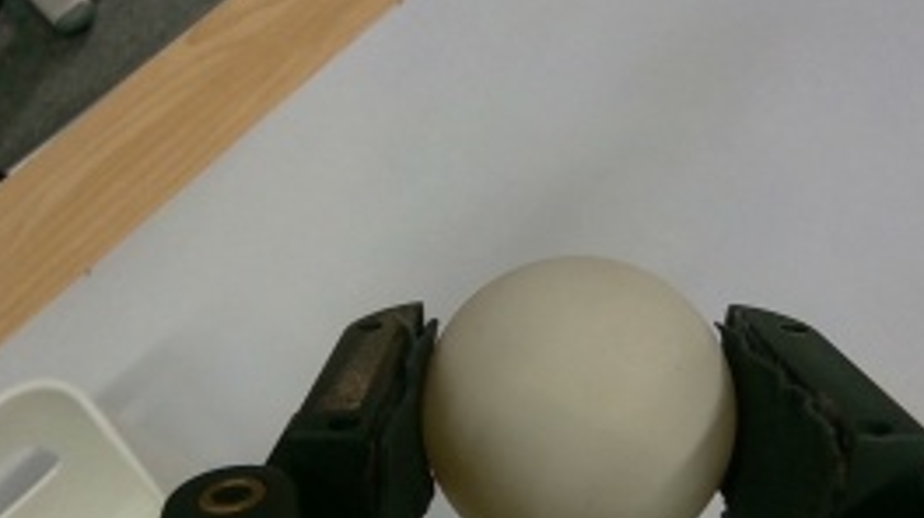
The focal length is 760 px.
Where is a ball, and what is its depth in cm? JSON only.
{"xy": [579, 397], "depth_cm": 8.6}
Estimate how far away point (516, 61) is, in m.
0.364
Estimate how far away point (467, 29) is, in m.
0.373
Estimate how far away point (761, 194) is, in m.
0.327
